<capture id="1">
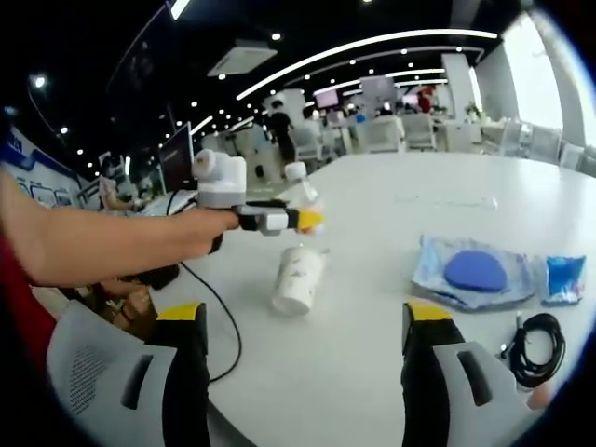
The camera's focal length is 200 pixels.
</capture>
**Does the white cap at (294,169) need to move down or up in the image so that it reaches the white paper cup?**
down

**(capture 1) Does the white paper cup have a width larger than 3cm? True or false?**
true

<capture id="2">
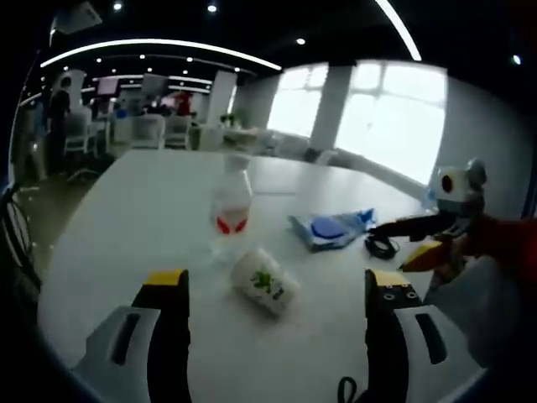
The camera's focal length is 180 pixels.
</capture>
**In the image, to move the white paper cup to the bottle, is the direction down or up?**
up

